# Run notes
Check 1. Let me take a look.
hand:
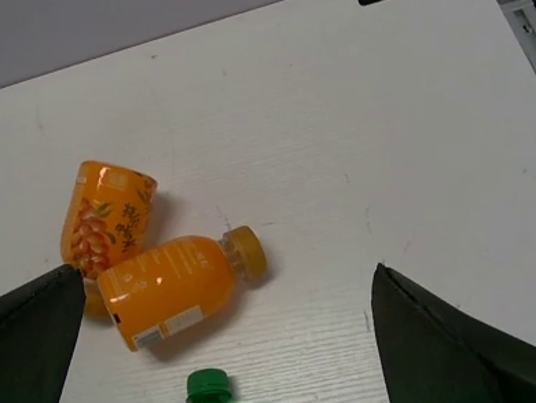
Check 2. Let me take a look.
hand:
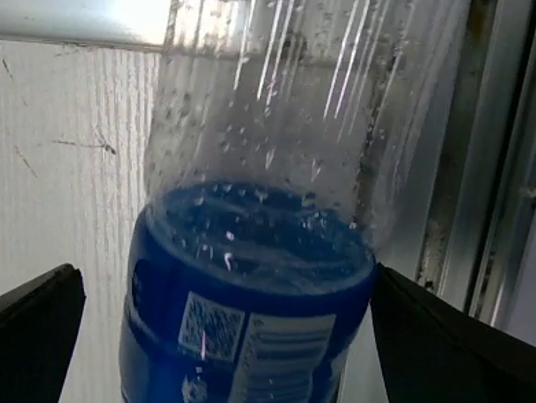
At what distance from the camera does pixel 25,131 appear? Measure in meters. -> Along the camera's viewing axis, pixel 25,131 is 0.176m out.
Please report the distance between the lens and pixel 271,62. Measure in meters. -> The distance between the lens and pixel 271,62 is 0.166m.
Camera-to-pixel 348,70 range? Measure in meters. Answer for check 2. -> Pixel 348,70 appears at a camera distance of 0.168m.
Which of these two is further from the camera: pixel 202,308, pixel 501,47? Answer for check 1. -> Of pixel 202,308 and pixel 501,47, the one sitting further away is pixel 501,47.
